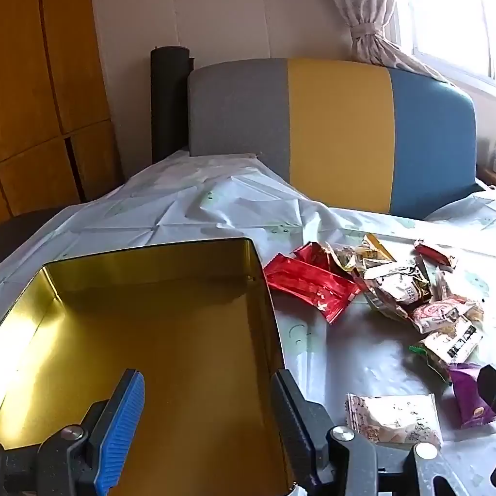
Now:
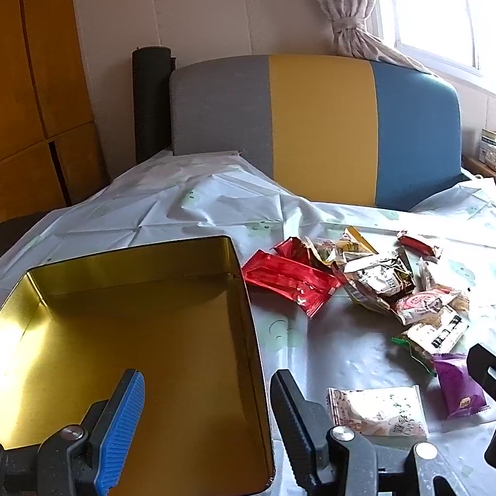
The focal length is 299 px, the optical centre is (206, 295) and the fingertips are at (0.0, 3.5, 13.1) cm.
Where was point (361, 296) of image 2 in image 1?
[381, 304]
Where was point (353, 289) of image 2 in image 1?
[373, 296]
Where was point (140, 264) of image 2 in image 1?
[157, 263]
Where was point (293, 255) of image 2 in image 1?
[312, 260]
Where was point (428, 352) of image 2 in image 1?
[444, 361]
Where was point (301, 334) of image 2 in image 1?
[320, 339]
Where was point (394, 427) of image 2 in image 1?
[411, 434]
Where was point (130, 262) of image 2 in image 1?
[148, 261]
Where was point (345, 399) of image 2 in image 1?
[364, 405]
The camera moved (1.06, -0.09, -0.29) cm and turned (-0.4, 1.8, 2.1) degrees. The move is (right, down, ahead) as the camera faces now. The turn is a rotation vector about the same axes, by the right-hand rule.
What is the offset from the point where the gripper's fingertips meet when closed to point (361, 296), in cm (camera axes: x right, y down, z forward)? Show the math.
Match in image 1: (381, 304)
Lens distortion: too large to triangulate
Depth ~ 27.0 cm
Right of the camera ~ 15.6 cm
Down from the camera ~ 0.1 cm
Offset = (right, down, depth) - fingertips = (15.6, 0.1, 27.0) - (0.0, 3.5, 13.1) = (15.6, -3.4, 13.9) cm
Would the fingertips close on that exact spot? no
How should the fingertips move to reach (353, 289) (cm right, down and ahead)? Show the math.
Match in image 1: (373, 296)
Lens distortion: too large to triangulate
Depth ~ 27.4 cm
Right of the camera ~ 14.8 cm
Down from the camera ~ -0.6 cm
Offset = (right, down, depth) - fingertips = (14.8, -0.6, 27.4) - (0.0, 3.5, 13.1) = (14.8, -4.1, 14.3) cm
Would the fingertips close on that exact spot? no
